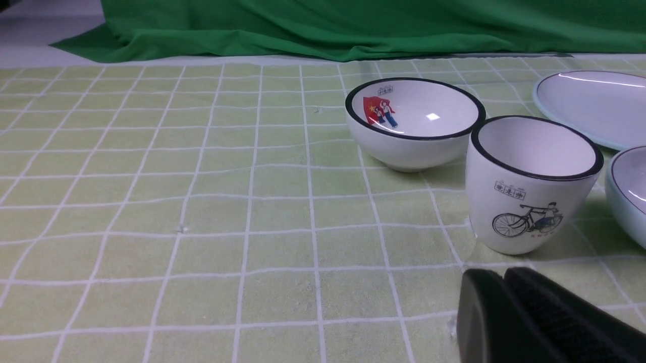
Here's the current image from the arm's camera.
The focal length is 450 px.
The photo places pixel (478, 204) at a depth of 11.2 in.
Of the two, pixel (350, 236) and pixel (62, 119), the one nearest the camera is pixel (350, 236).
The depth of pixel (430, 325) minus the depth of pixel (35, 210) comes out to -2.9 in.
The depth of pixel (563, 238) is 12.6 in.
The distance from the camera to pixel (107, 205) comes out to 13.4 in.
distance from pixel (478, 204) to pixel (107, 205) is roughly 10.4 in
